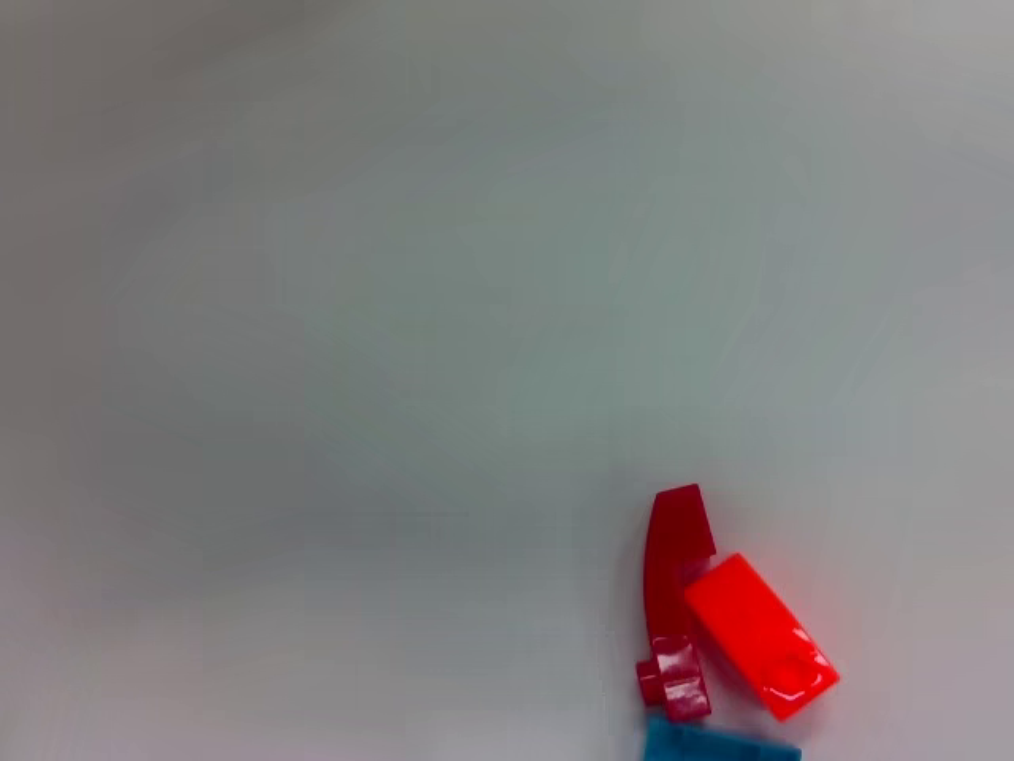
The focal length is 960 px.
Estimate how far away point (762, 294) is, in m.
0.230
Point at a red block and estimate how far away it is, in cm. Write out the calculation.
Pixel: (751, 625)
Endpoints: (730, 659), (789, 612)
Apparent span = sqrt((789 - 730)^2 + (659 - 612)^2) = 75 px
Actual span: about 1.6 cm
Distance = focal length * actual span / apparent span = 960 * 1.6 / 75 = 20.5 cm
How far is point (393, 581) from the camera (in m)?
0.228
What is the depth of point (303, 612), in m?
0.230
